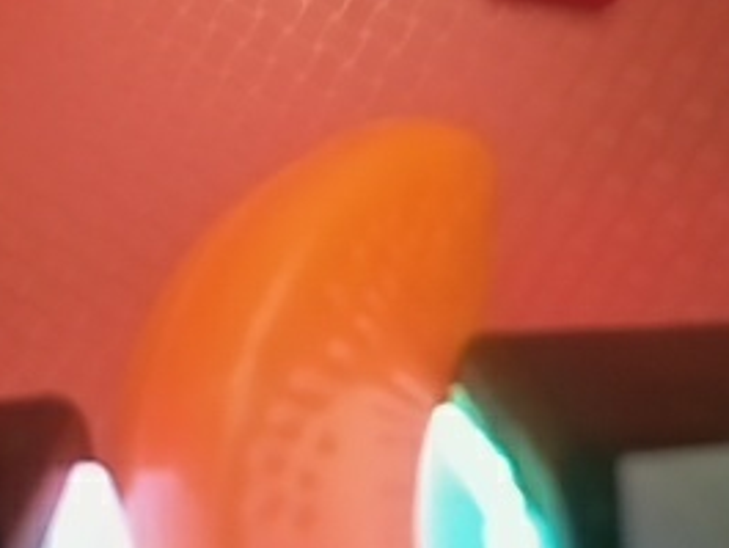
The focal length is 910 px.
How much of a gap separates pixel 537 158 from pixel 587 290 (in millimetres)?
33

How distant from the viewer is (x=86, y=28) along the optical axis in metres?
0.212

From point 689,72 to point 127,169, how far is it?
13.7cm

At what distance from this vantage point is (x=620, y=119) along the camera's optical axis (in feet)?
0.718

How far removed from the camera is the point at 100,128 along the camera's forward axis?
0.706 feet

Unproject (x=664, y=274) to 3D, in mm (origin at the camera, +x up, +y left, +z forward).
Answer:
(0, -71, 224)

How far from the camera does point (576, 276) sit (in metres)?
0.223

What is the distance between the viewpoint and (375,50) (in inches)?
8.46

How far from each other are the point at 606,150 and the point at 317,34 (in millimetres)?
74

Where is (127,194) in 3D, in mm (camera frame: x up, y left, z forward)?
(19, 57, 217)

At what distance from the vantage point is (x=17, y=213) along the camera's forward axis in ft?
0.713

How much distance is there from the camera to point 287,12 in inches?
8.39

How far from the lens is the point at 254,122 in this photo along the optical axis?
0.216 metres

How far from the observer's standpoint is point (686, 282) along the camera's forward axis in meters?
0.224

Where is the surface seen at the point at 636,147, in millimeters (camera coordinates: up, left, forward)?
(30, -65, 220)
